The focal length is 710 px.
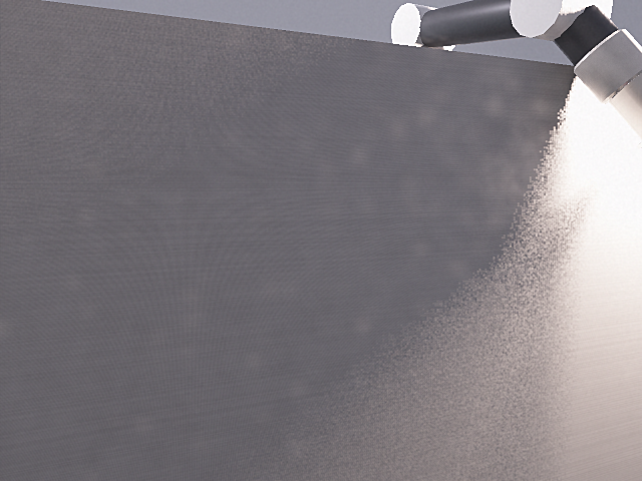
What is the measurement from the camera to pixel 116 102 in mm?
608

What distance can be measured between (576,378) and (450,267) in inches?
9.81

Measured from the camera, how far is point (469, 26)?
41.23 inches

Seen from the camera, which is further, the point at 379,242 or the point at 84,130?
the point at 379,242

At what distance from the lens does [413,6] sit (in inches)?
48.46

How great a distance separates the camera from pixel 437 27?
1.151 metres

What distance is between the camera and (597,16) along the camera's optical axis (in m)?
0.843

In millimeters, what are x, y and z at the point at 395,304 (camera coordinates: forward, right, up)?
(755, 79, -68)

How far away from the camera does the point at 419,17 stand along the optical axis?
121.9cm

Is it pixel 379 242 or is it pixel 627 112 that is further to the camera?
pixel 627 112

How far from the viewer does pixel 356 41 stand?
73.2 centimetres

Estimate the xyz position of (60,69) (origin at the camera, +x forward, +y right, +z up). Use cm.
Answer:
(58.6, -21.4, 14.1)

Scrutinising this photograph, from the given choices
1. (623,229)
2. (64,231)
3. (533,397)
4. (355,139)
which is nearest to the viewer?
(64,231)

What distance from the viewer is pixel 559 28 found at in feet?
2.777

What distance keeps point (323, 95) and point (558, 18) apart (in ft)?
1.053

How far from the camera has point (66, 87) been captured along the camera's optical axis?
1.928 ft

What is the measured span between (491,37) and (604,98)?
0.751 ft

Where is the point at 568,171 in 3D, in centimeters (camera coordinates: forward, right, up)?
(89.0, 31.0, 8.6)

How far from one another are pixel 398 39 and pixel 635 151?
0.486 metres

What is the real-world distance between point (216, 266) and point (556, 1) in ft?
1.674

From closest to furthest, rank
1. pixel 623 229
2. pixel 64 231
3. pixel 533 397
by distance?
1. pixel 64 231
2. pixel 533 397
3. pixel 623 229

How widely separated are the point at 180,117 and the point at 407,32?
71.8cm

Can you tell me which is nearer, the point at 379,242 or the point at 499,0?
the point at 379,242
